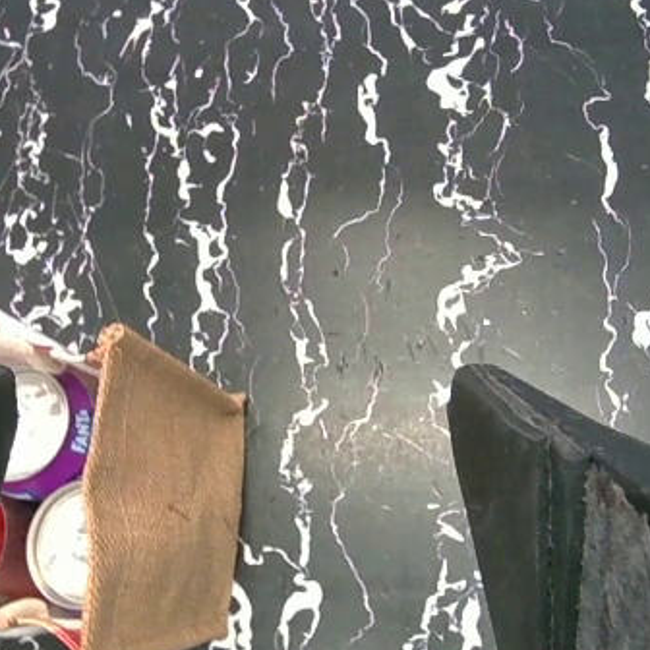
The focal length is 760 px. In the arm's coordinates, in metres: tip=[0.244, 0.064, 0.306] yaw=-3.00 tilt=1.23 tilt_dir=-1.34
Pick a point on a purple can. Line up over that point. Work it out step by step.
Purple can: pixel (51, 445)
Where the gripper would land: (377, 494)
Error right in the image ≈ -0.136 m
Error up in the image ≈ 0.016 m
Image right, in the arm's axes = (cos(yaw), sin(yaw)) = (cos(-3.00), sin(-3.00)) = (-0.990, -0.141)
Image up, in the arm's axes = (-sin(yaw), cos(yaw)) = (0.141, -0.990)
Move = error right × image right + error up × image up = -0.136 × (-0.990, -0.141) + 0.016 × (0.141, -0.990) = (0.137, 0.003) m
Target = tip + move = (0.244, 0.064) + (0.137, 0.003) = (0.381, 0.067) m
Distance to move = √(0.137² + 0.003²) = 0.137 m
Lined up to begin with (within 0.02 m)? 0.137 ≥ 0.02, so no
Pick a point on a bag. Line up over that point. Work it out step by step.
Bag: pixel (163, 469)
Where the gripper would land: (377, 494)
Error right in the image ≈ -0.088 m
Error up in the image ≈ 0.006 m
Image right, in the arm's axes = (cos(yaw), sin(yaw)) = (cos(-3.00), sin(-3.00)) = (-0.990, -0.141)
Image up, in the arm's axes = (-sin(yaw), cos(yaw)) = (0.141, -0.990)
Move = error right × image right + error up × image up = -0.088 × (-0.990, -0.141) + 0.006 × (0.141, -0.990) = (0.088, 0.006) m
Target = tip + move = (0.244, 0.064) + (0.088, 0.006) = (0.332, 0.070) m
Distance to move = √(0.088² + 0.006²) = 0.088 m
Lined up to begin with (within 0.02 m)? 0.088 ≥ 0.02, so no
